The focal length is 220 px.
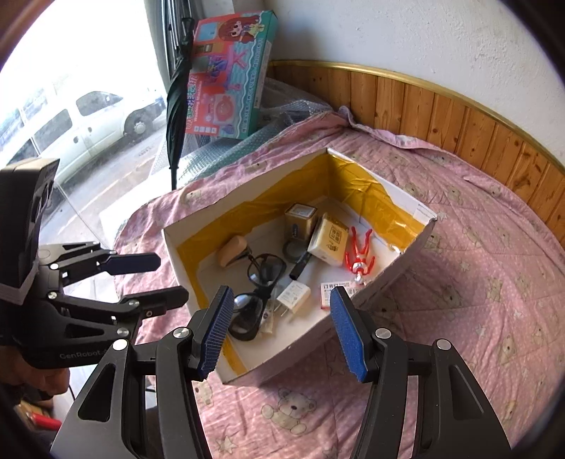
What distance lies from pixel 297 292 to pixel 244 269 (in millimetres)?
106

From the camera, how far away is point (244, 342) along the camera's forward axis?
0.917 ft

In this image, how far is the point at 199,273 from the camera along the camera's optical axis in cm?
35.3

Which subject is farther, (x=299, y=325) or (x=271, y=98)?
(x=271, y=98)

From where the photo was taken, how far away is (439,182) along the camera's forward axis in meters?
0.426

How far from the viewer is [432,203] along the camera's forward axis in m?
0.396

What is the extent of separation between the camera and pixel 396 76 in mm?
423

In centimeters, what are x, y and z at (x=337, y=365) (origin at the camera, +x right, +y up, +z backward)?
(7.7, -17.4, -24.4)

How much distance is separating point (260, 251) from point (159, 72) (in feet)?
3.286

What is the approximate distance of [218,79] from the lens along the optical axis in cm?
57.7

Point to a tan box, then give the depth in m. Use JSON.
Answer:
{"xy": [300, 219], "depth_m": 0.342}

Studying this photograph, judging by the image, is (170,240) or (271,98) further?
(271,98)

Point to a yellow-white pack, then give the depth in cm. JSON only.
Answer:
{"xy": [328, 244], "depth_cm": 32.7}

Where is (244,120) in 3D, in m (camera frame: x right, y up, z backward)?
(-0.113, 0.367, -0.629)

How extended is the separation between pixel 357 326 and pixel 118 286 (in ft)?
1.560

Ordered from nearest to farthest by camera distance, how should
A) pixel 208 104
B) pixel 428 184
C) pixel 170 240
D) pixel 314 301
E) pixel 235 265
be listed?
pixel 170 240
pixel 314 301
pixel 235 265
pixel 428 184
pixel 208 104

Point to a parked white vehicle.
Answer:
(88,120)

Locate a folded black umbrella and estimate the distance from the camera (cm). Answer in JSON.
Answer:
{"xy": [178, 99], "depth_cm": 52.4}

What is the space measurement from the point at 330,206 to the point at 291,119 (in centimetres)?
37.5

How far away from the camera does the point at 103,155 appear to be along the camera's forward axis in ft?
9.620

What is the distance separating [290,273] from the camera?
318mm

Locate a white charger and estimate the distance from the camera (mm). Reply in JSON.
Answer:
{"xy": [293, 295], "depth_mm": 296}

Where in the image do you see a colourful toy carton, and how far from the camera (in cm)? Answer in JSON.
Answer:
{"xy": [230, 74], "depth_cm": 56.1}
